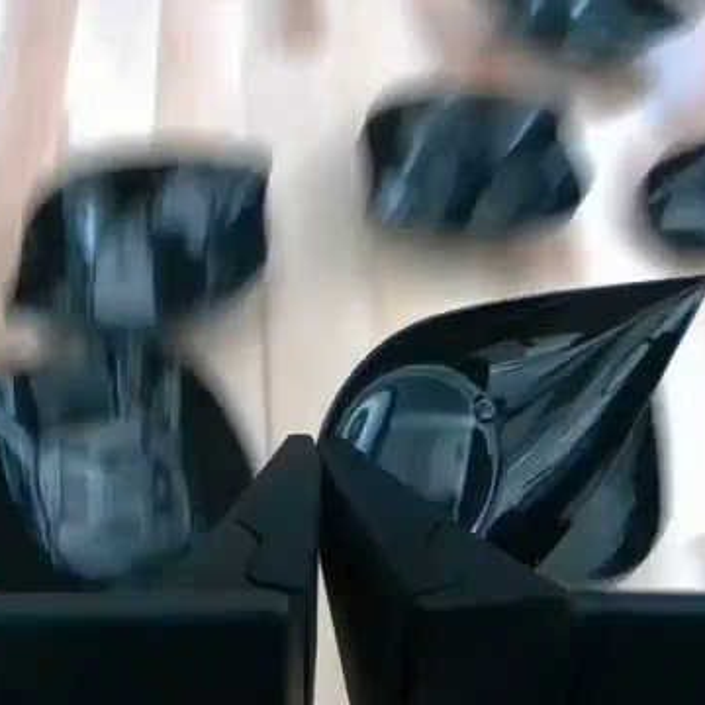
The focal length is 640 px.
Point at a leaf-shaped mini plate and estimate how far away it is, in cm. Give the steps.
Position in the image: (145, 245)
Edges: (26, 239), (265, 239)
Span in the image = 265 - 26 = 239 px
Physical span ~ 8.6 cm
Depth = focal length * physical span / span in the image = 640 * 8.6 / 239 = 23.0 cm
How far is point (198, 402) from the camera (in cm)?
19.9
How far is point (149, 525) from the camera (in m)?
0.180
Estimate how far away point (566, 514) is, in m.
0.123
